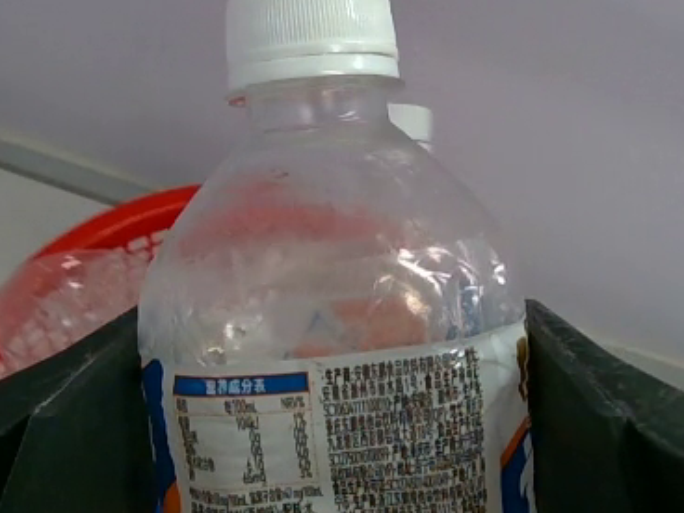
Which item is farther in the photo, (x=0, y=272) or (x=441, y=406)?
(x=0, y=272)

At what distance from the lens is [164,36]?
19.35 inches

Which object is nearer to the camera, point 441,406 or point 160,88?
point 441,406

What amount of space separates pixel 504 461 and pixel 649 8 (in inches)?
15.43

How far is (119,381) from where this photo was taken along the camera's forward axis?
0.11 meters

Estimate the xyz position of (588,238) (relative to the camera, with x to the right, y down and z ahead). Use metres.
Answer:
(0.190, -0.014, 0.551)

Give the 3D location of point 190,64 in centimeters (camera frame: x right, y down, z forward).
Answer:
(-10.5, -13.4, 50.5)

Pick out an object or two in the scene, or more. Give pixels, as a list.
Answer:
- clear white-capped bottle [333, 240]

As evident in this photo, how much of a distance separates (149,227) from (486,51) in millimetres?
243

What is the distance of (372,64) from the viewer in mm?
132

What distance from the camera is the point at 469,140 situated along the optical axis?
1.655 feet

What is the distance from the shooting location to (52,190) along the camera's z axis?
0.58 metres

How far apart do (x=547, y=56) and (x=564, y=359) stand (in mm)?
379

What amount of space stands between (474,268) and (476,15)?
35.4 centimetres

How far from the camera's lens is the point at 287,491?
0.10m

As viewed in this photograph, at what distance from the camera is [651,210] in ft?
1.70

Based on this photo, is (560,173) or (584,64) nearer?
(584,64)

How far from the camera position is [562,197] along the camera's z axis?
525 millimetres
